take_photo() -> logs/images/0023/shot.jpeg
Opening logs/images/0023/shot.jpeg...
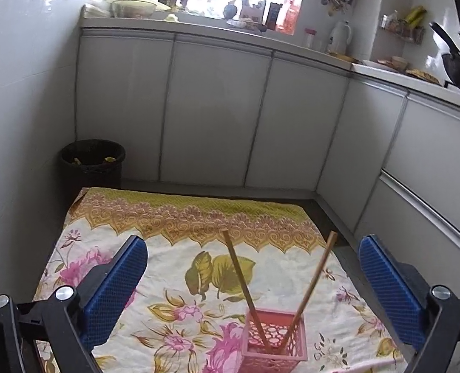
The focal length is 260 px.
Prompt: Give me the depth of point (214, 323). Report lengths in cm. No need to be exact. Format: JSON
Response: {"answer_cm": 39}

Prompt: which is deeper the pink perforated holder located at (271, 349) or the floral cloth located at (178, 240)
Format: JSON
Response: {"answer": "floral cloth"}

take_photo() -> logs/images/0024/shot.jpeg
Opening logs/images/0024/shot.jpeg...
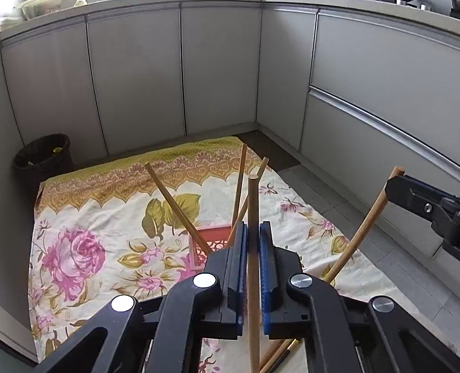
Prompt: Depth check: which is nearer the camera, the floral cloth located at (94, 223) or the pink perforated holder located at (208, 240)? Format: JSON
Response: {"answer": "pink perforated holder"}

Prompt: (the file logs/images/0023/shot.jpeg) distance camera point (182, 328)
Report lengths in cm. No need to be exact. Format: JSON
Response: {"answer_cm": 37}

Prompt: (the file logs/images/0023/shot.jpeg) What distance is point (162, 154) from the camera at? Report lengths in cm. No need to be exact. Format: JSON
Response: {"answer_cm": 112}

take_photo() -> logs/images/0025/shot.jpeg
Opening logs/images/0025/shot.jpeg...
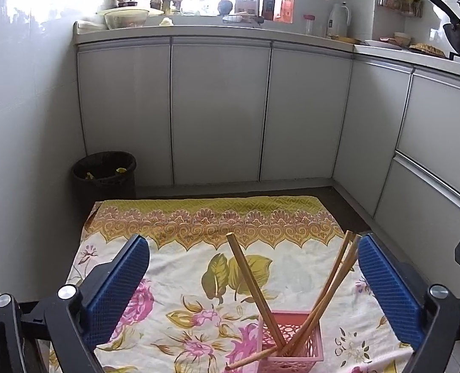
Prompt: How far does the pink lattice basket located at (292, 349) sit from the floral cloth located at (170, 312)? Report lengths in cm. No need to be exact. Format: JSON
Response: {"answer_cm": 21}

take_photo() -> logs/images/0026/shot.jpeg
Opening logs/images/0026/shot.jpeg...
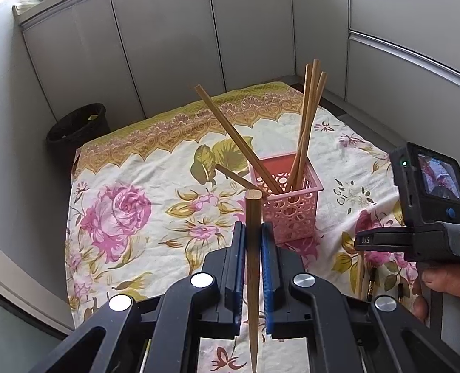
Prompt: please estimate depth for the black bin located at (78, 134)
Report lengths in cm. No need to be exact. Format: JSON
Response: {"answer_cm": 76}

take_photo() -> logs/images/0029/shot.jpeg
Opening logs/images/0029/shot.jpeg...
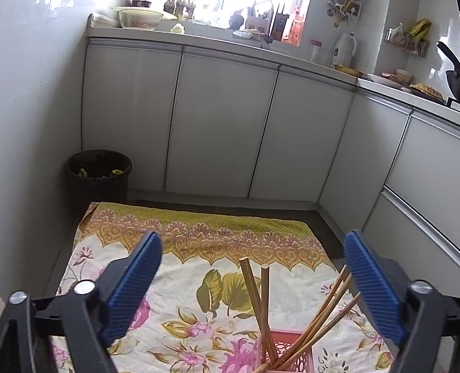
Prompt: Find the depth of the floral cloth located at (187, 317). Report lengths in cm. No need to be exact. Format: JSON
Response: {"answer_cm": 43}

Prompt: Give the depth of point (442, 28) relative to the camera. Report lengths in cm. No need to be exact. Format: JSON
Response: {"answer_cm": 94}

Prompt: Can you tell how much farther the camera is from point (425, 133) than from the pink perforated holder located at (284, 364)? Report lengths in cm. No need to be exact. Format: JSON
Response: {"answer_cm": 39}

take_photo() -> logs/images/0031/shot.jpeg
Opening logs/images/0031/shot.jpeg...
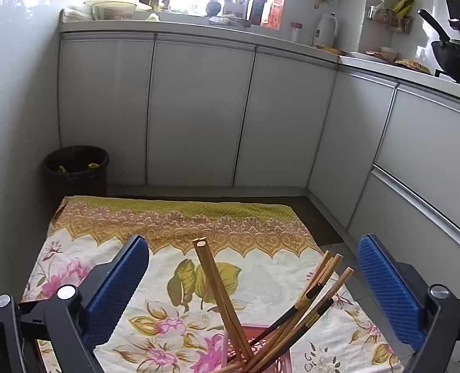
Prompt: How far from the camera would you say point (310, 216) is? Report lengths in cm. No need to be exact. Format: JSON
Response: {"answer_cm": 127}

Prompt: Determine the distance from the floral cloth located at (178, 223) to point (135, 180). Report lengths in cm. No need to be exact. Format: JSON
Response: {"answer_cm": 63}

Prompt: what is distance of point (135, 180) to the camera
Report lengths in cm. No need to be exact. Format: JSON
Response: {"answer_cm": 112}

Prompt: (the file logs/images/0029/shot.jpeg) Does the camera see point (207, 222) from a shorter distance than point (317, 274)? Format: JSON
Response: {"answer": false}

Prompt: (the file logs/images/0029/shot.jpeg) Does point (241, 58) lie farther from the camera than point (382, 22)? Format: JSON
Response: {"answer": false}

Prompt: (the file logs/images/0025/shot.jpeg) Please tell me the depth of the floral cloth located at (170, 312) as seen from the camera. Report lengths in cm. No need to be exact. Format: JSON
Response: {"answer_cm": 40}

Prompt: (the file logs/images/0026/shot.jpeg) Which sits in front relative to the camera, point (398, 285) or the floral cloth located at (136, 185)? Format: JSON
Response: {"answer": "point (398, 285)"}

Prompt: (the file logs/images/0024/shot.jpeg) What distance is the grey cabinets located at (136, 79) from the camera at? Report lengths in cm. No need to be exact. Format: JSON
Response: {"answer_cm": 101}

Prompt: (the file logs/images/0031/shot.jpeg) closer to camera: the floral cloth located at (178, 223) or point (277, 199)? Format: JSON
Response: {"answer": "floral cloth located at (178, 223)"}

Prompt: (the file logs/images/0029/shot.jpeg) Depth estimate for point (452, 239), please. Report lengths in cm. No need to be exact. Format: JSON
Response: {"answer_cm": 58}

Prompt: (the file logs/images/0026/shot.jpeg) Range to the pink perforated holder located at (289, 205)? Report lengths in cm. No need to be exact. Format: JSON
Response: {"answer_cm": 30}

